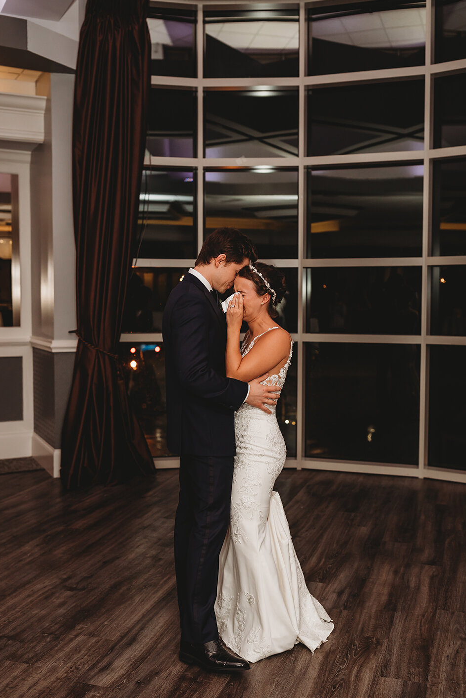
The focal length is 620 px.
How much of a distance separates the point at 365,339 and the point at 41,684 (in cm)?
356

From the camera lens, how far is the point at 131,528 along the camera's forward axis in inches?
152

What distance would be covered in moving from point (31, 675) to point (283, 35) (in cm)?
484

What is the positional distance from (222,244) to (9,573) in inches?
82.5

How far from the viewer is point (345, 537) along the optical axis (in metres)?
3.75

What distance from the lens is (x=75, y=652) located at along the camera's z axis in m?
2.48

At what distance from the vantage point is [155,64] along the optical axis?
508 cm

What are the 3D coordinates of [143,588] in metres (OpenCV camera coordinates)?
(-0.44, 1.18, 3.06)

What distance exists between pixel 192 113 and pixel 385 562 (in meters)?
3.77

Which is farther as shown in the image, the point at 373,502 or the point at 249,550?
the point at 373,502

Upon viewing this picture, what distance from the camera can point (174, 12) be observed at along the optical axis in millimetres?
5064

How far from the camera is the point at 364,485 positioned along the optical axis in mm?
4847

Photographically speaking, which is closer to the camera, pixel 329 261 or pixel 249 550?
pixel 249 550

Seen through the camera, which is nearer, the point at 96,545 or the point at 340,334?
the point at 96,545

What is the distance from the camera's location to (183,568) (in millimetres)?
2422

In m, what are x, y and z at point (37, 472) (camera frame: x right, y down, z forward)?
(-1.59, 1.00, 5.07)

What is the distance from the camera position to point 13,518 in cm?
401

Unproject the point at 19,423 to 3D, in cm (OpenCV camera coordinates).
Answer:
(-186, 65, 544)

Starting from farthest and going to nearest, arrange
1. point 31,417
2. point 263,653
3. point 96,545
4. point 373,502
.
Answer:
point 31,417 > point 373,502 > point 96,545 > point 263,653

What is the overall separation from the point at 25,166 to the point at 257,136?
78.5 inches

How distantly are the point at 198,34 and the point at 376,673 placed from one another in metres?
4.75

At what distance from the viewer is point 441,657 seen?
8.08ft

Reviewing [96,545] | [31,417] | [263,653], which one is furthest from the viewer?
[31,417]
